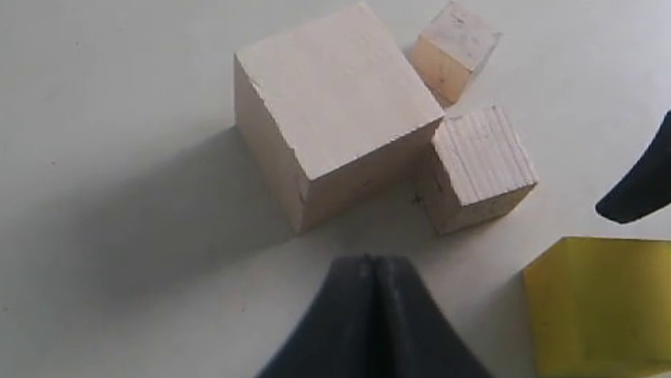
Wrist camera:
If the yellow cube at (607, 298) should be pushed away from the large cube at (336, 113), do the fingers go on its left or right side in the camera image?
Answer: left
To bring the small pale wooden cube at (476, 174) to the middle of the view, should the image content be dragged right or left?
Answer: left
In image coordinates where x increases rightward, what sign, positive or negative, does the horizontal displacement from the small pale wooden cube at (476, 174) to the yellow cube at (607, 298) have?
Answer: positive
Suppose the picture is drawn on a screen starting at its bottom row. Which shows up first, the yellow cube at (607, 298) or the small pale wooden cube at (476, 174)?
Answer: the yellow cube
